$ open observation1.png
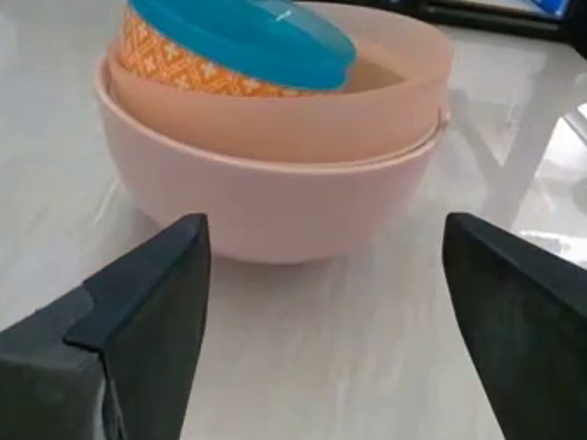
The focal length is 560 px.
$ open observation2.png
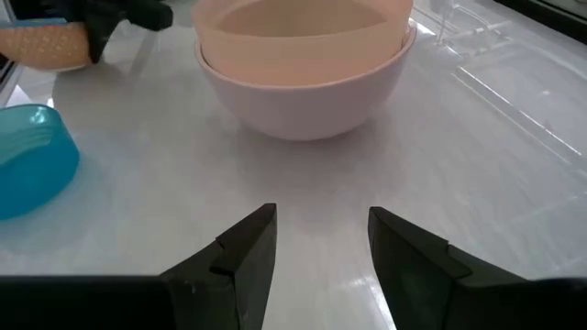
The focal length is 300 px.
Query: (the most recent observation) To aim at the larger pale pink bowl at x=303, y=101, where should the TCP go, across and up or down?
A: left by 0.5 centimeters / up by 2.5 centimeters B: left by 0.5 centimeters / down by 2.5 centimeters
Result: A
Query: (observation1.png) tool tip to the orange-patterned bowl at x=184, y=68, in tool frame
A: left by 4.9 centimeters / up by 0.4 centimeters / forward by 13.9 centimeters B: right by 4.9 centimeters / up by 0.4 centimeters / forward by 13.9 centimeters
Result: A
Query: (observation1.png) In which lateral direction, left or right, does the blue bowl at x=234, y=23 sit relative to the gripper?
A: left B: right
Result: A
